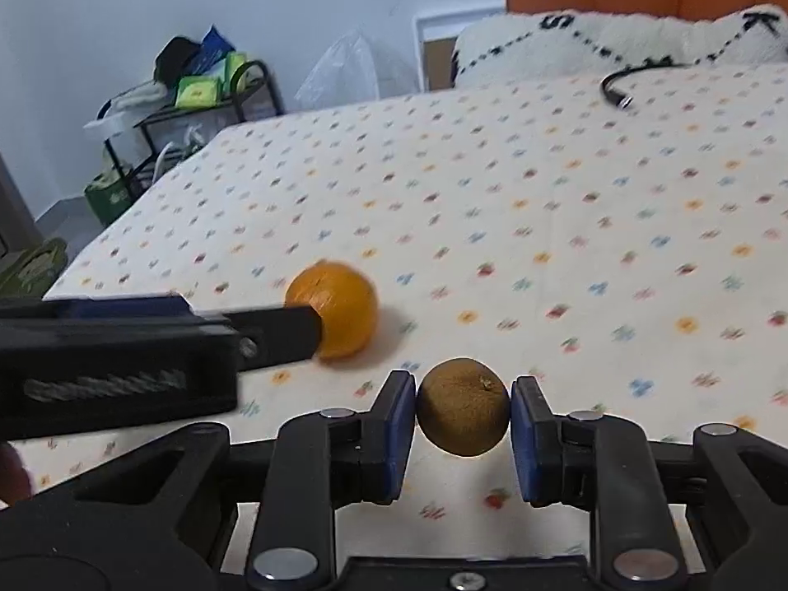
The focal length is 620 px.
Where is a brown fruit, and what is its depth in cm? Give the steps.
Pixel: (463, 405)
Opposite edges: (460, 456), (465, 358)
Size in the image = √((465 - 460)² + (456 - 358)²) = 98 px
Real size ≈ 2.1 cm
Distance = focal length · real size / size in the image = 620 · 2.1 / 98 = 13.3 cm
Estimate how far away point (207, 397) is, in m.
0.12
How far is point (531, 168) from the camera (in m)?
0.34
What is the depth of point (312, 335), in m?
0.17
